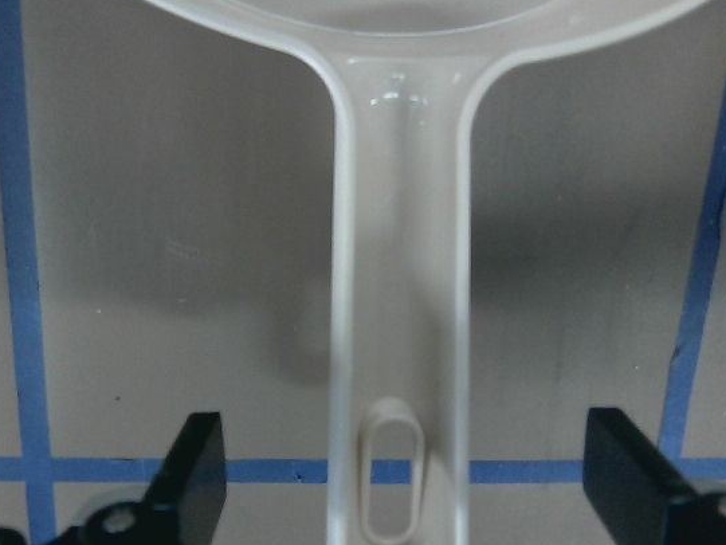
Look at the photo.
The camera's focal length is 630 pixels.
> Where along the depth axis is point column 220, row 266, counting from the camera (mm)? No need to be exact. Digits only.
212
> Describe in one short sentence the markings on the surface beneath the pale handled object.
Blue lines cross the grey surface.
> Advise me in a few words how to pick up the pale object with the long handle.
Grip across the handle's sides.
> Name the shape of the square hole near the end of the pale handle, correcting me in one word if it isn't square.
Oval
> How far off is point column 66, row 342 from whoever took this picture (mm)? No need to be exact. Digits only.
213
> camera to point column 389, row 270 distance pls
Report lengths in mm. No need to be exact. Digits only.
187
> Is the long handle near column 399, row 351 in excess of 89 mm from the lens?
yes
